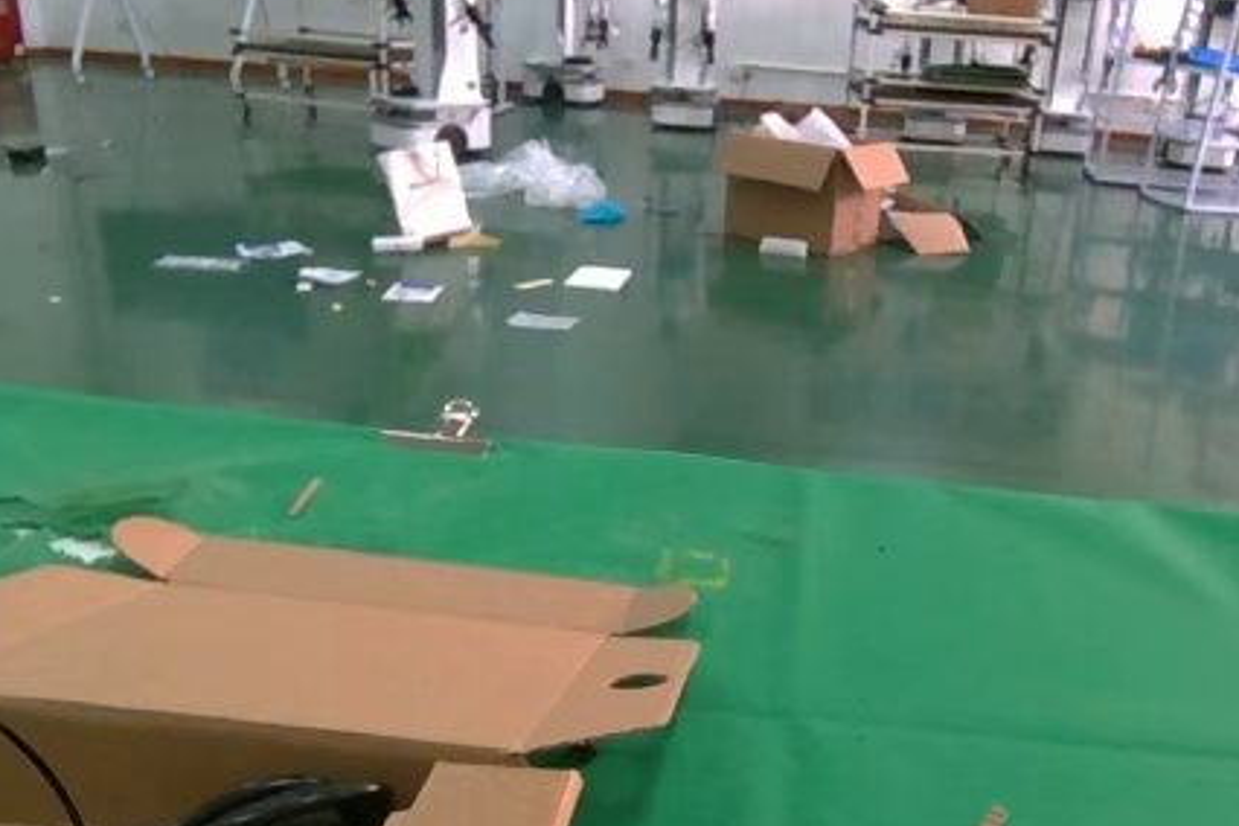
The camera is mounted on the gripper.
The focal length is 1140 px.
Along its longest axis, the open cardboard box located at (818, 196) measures 54.9 cm.
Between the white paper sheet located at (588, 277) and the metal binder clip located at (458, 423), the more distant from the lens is the white paper sheet.
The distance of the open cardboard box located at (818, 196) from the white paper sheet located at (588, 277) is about 87.9 cm.
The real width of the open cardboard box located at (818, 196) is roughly 36.8 cm.
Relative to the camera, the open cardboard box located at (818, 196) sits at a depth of 398.8 cm.
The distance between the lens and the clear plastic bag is 472.4 cm.
